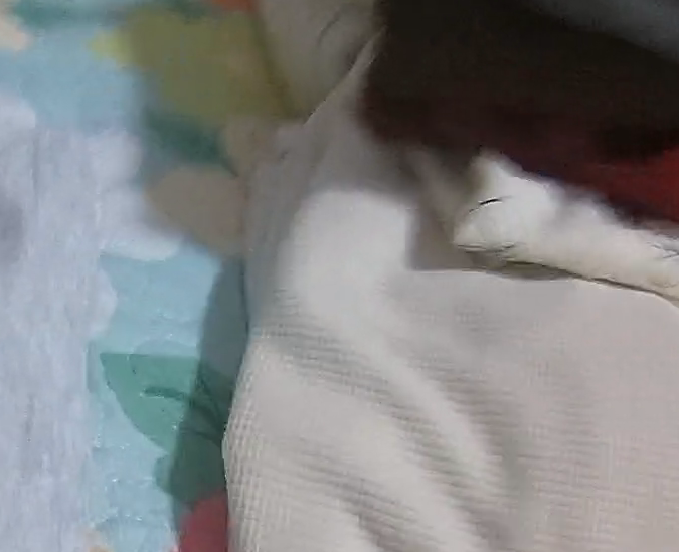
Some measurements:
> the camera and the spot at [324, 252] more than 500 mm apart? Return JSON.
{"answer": false}
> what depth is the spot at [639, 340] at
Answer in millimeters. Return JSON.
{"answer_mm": 217}
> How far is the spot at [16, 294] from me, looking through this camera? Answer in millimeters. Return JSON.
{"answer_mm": 226}
